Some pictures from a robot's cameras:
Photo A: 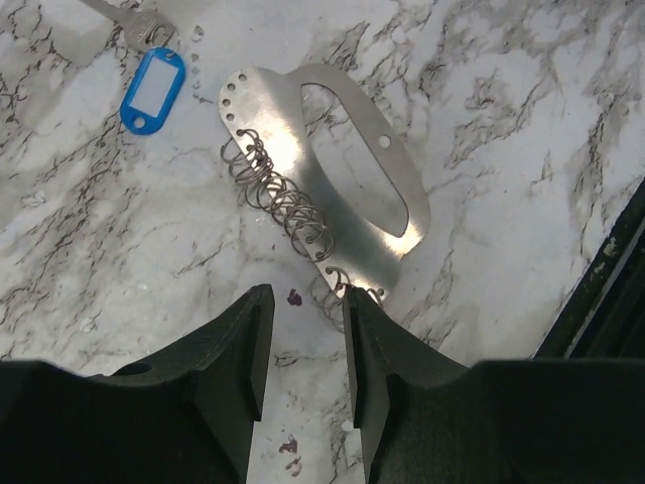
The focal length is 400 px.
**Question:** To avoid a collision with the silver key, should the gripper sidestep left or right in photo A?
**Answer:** right

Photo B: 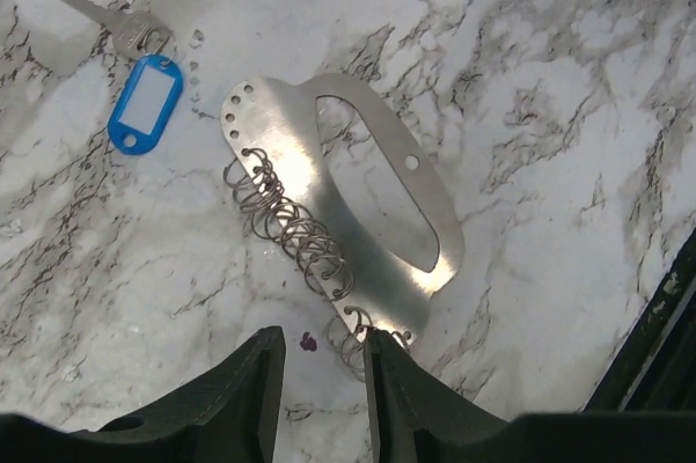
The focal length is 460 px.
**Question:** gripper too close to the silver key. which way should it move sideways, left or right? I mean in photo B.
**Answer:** right

